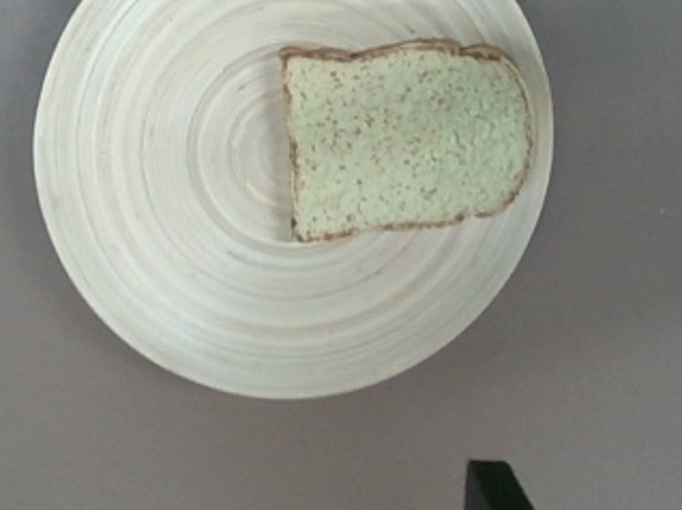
How much distance lies between the surface at <236, 500> and the plate near <183, 166>, point to point?
=> Around 246 mm
I'd like the distance from the camera to the surface at <507, 483>.
=> Around 146 mm
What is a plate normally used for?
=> Serving or holding food.
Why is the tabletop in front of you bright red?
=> It isn't red; it's grey.
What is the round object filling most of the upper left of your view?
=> A plate.
How far does the camera sit from the surface at <361, 118>?
=> Around 488 mm
From the camera's point of view, which is nearer: the surface at <655, 457> or the plate near <183, 166>?
=> The plate near <183, 166>
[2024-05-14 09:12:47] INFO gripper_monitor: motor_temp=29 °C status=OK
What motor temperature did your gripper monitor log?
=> The logged motor temperature was 29 °C.
